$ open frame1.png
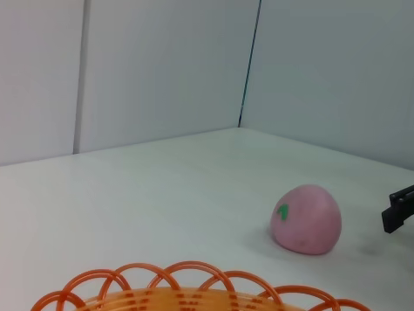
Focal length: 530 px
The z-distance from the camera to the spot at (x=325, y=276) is 399 millimeters.
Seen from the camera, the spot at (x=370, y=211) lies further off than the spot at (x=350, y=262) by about 140 millimeters.
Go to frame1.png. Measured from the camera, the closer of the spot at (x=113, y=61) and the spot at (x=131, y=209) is the spot at (x=131, y=209).
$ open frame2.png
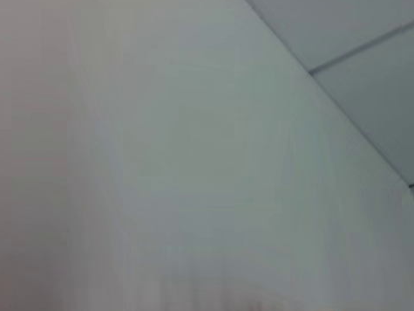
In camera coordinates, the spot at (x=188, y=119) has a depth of 299 millimeters.
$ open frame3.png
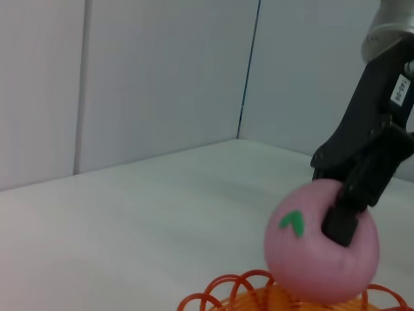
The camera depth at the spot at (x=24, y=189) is 542 millimeters.
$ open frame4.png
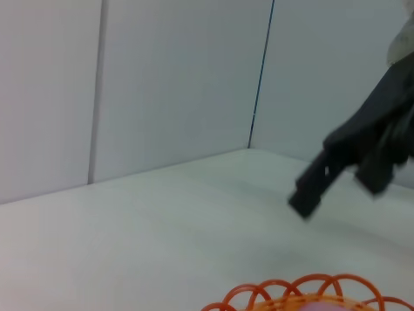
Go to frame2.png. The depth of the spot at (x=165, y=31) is 313 millimeters.
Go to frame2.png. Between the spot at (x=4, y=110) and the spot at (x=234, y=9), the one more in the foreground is the spot at (x=4, y=110).
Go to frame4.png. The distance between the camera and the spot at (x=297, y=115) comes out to 851 millimeters.
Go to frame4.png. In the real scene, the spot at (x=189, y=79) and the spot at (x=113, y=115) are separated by 140 millimeters, point to point.
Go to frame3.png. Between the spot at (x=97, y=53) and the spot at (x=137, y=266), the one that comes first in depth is the spot at (x=137, y=266).
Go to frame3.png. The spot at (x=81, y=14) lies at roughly 542 millimeters from the camera.
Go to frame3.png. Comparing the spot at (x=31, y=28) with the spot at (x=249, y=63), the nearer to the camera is the spot at (x=31, y=28).
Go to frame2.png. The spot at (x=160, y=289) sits 225 millimeters from the camera.
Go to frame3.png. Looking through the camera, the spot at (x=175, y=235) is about 480 millimeters away.
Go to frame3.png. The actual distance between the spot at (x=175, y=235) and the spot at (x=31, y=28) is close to 231 millimeters.
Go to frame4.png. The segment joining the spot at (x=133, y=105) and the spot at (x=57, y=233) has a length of 207 millimeters.
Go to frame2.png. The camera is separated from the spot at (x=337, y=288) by 404 millimeters.
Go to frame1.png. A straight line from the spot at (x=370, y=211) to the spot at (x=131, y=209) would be 263 millimeters long.
